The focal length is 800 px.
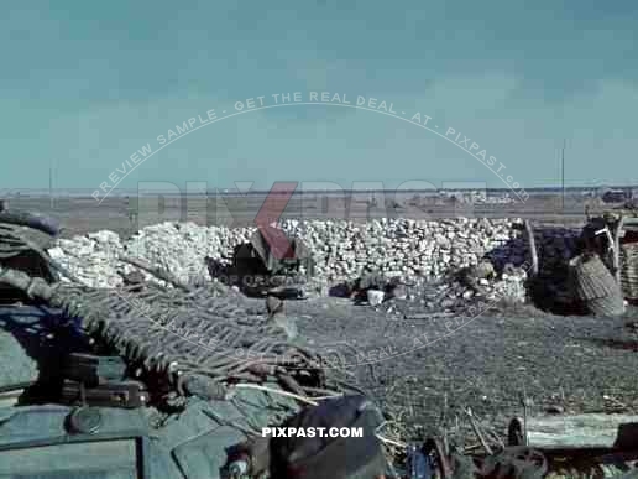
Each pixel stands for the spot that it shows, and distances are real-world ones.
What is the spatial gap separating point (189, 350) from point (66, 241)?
43.1 feet

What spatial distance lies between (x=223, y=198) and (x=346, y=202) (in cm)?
1426

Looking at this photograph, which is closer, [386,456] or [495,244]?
[386,456]

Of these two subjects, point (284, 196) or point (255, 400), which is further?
point (284, 196)

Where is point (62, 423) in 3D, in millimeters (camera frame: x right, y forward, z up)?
(-1067, 3304, -766)

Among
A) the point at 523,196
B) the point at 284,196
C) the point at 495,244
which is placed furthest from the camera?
the point at 523,196

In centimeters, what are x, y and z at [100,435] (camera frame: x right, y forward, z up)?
(-88, 322, -79)

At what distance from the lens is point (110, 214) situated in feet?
131

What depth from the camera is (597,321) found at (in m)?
14.1

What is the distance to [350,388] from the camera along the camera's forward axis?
4.53 meters

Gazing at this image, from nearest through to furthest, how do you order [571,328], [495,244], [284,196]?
[571,328] < [495,244] < [284,196]

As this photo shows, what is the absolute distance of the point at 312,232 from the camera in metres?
20.4

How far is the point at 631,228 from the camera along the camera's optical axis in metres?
15.3

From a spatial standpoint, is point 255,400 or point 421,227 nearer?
point 255,400

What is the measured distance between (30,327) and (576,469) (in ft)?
9.92

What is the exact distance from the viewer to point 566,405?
776 cm

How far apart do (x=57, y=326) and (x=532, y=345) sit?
886 centimetres

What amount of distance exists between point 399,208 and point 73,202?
89.4 ft

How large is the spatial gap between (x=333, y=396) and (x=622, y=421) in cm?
166

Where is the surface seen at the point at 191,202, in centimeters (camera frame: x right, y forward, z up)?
(-712, 4439, 206)

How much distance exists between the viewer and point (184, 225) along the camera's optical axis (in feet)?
69.1

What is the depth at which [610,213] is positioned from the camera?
16035mm

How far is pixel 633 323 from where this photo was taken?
13.7 metres
